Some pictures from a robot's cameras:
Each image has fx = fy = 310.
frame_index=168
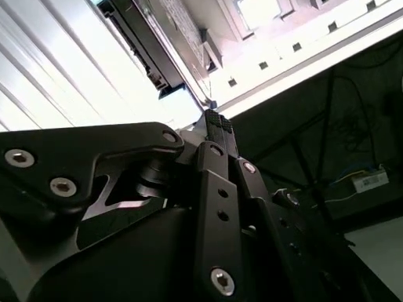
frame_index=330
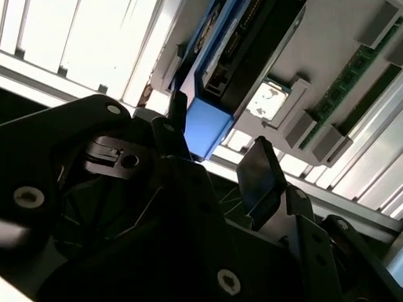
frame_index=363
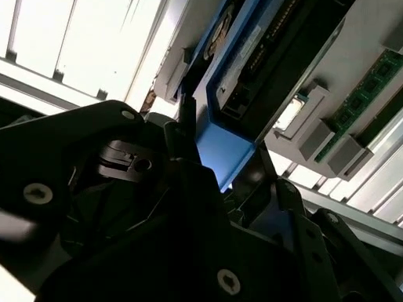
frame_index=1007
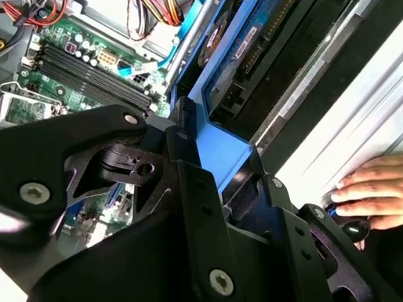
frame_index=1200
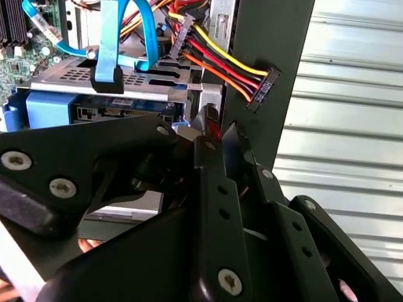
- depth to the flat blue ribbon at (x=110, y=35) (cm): 14
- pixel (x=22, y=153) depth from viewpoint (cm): 7
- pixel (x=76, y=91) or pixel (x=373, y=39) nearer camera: pixel (x=76, y=91)
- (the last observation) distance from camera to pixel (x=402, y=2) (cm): 31
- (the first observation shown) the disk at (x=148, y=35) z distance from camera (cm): 18
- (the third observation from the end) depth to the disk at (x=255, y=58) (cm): 11
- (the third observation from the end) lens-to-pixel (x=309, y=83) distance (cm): 27
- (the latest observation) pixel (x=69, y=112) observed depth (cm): 19
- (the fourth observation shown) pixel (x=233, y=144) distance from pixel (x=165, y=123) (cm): 3
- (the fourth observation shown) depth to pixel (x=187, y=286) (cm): 6
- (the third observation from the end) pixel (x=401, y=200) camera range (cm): 35
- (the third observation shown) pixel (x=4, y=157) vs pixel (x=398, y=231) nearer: pixel (x=4, y=157)
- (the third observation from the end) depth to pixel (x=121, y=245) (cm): 7
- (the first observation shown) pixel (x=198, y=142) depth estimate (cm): 14
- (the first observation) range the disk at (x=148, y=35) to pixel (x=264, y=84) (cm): 21
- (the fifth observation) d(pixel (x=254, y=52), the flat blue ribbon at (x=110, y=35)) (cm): 7
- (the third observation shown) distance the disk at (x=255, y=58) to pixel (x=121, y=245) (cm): 8
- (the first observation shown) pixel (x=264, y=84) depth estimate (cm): 37
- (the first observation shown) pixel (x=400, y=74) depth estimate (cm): 124
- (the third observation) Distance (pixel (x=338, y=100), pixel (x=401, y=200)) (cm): 16
